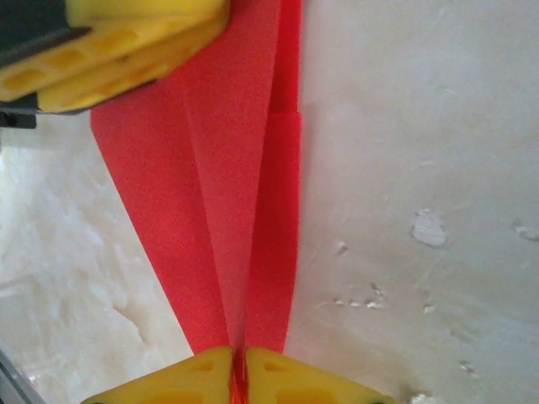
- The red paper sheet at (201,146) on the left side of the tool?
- yes
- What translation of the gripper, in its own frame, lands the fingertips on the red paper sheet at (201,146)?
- left by 1.1 cm, up by 4.6 cm, forward by 3.7 cm
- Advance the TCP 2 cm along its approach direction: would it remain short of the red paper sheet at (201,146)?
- yes
